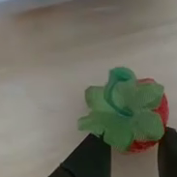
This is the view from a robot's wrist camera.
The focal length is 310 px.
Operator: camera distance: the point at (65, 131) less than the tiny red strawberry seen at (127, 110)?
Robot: No.
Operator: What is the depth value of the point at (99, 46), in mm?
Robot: I'd say 122 mm.
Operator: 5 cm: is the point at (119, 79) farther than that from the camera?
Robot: Yes.
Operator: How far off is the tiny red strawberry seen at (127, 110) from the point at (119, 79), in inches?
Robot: About 0.4 in, straight-line.
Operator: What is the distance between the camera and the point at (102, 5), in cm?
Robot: 12.4 cm from the camera.
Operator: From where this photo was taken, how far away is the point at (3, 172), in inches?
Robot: Around 4.5 in.
